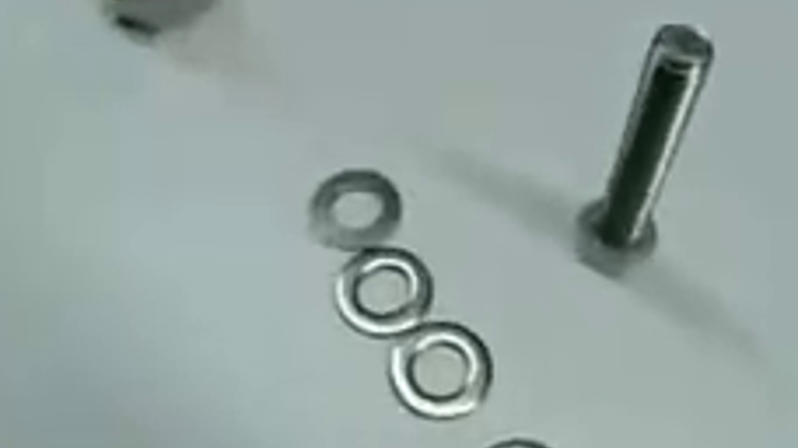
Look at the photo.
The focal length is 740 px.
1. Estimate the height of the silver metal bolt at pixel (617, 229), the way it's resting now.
60 millimeters.
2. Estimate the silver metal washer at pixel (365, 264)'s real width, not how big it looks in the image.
19 millimeters.
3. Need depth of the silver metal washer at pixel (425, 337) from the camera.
144 millimeters.
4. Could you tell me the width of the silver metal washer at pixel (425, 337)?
19 millimeters.
